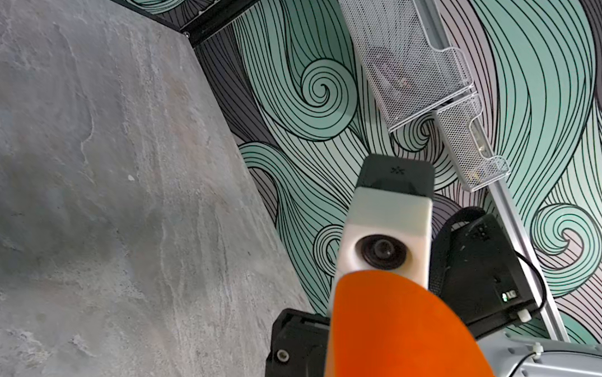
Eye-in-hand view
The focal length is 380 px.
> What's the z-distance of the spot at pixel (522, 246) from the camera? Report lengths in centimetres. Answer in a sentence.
The spot at pixel (522, 246) sits about 66.5 cm away.
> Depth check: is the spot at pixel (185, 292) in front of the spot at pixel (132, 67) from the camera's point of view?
Yes
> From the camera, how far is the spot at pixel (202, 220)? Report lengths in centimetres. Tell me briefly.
Close to 54.8 cm.
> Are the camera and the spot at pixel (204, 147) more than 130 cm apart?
No
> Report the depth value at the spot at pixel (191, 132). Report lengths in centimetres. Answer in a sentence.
It's roughly 62.8 cm from the lens.
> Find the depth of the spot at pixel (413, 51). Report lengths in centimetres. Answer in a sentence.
It's roughly 63.7 cm from the lens.
